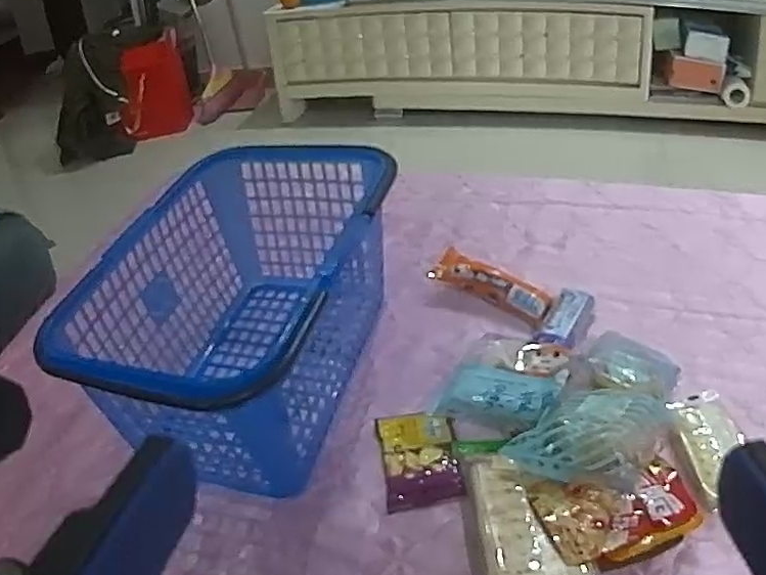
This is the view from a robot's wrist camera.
in the image, relative to the empty blue plastic basket near column 229, row 305, is the cream TV cabinet near column 556, row 49 left or right? right
Relative to where the cream TV cabinet near column 556, row 49 is, is the long orange packet near column 490, row 284 farther from the lens or closer to it? closer
In comparison with the empty blue plastic basket near column 229, row 305, is the light-blue packet near column 500, row 392 positioned left or right in the photo? right
Left or right: which way does the red packet near column 627, row 524 travel to reach the purple packet near column 418, row 463 in this shot? left
Measured from the camera's view, what's the offset of the red packet near column 627, row 524 from the long orange packet near column 490, row 284 in left/right, up/down and forward/back? [centimeters] Round it. Positive means right and up and forward. 6, -12, -18
quick depth q: does the empty blue plastic basket near column 229, row 305 need to go farther from the cam or closer to the cam to get to the cream TV cabinet near column 556, row 49? farther
Is the cream TV cabinet near column 556, row 49 farther from the camera or closer to it than the purple packet near column 418, row 463? farther
From where the camera sits, is the cream TV cabinet near column 556, row 49 farther or closer than the light-blue packet near column 500, row 392? farther
